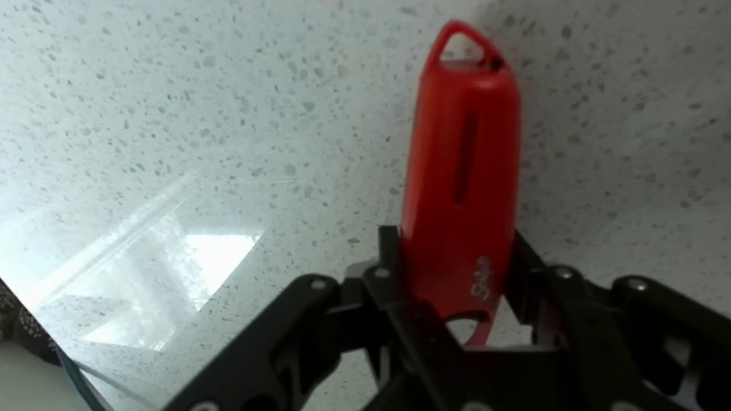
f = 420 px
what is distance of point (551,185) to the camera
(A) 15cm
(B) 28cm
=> A
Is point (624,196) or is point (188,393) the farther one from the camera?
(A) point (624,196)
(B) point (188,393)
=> A
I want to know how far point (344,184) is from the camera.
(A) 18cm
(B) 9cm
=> A
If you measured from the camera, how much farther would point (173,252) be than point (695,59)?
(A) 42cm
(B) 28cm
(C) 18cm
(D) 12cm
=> D
